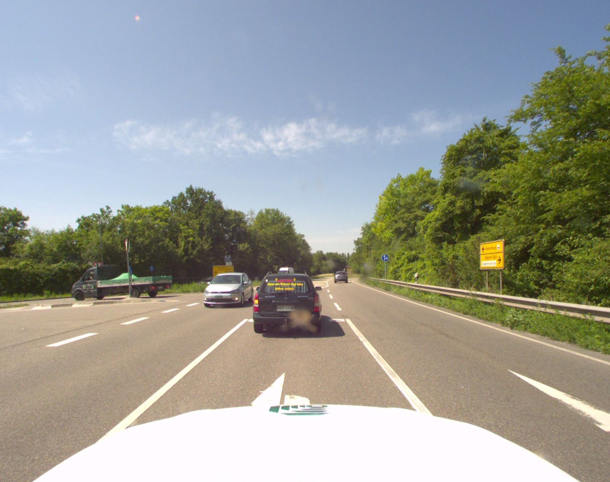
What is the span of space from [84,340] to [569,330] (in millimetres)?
10350

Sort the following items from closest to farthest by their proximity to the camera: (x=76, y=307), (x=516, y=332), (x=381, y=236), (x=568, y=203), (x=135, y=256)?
(x=516, y=332) → (x=568, y=203) → (x=76, y=307) → (x=135, y=256) → (x=381, y=236)

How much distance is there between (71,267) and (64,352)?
3413cm

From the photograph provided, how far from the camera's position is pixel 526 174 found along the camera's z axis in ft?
40.6

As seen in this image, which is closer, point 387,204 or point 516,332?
point 516,332

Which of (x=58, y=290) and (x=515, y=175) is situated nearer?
(x=515, y=175)

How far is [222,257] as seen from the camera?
5472cm

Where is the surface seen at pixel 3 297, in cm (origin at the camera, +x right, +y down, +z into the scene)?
(-2760, 507, 3163)

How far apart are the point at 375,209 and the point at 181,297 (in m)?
29.8

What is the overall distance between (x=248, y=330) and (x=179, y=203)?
50.4 m

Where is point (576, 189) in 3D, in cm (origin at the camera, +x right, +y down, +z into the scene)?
(752, -139, 1037)

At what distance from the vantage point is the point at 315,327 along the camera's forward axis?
8526mm

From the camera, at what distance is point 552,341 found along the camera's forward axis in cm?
740

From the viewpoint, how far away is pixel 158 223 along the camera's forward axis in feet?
152

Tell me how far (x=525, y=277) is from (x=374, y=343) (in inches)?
388

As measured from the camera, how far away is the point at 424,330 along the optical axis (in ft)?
28.8

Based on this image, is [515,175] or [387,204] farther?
[387,204]

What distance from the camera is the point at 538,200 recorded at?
42.1ft

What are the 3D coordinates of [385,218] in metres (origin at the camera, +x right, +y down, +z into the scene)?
(9.55, -2.50, 43.77)

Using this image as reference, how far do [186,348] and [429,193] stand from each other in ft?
109

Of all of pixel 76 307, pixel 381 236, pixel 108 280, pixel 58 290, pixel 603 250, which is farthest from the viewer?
pixel 381 236

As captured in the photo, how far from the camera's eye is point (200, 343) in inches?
286

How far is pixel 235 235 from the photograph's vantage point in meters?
65.7
